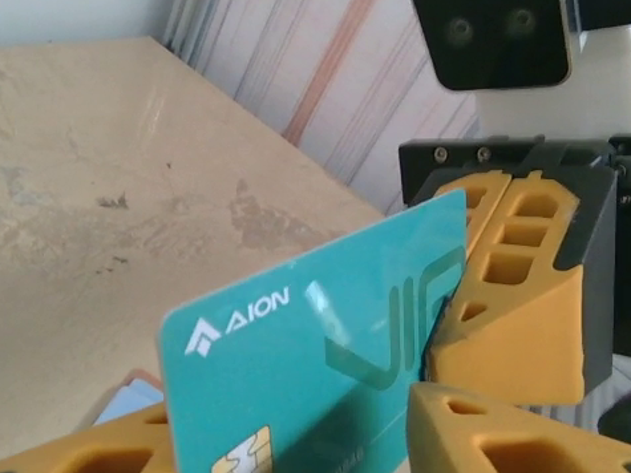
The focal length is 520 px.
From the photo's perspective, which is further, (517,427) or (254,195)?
(254,195)

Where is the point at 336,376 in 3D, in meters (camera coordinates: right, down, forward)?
(0.003, 0.023, 0.086)

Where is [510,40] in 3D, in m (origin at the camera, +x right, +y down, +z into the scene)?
(0.057, -0.057, 0.149)

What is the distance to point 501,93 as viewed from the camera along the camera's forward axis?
17.3 cm

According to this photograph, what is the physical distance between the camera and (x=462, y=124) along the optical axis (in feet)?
2.30

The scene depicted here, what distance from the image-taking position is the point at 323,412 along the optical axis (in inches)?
3.32

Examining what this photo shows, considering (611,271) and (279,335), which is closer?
(279,335)

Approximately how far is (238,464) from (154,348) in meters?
0.35

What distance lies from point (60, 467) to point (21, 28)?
76.1cm

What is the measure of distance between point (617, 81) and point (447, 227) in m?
0.09

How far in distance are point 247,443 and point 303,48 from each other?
2.497 ft

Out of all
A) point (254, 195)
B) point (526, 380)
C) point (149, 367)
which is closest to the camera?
point (526, 380)

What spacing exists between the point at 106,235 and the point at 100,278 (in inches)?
2.02

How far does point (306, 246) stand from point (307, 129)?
0.28 meters

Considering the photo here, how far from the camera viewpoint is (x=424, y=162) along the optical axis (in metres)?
0.19

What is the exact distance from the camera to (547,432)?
0.07 metres

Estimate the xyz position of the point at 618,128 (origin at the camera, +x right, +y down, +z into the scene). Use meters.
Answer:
(0.096, -0.034, 0.164)

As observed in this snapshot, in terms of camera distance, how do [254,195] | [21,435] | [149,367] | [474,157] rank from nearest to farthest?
1. [474,157]
2. [21,435]
3. [149,367]
4. [254,195]

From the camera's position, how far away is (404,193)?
19.7cm

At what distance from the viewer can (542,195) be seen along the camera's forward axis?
138mm

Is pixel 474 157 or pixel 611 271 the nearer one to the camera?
pixel 611 271

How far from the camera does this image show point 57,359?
1.173 feet

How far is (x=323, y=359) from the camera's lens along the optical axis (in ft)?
0.27
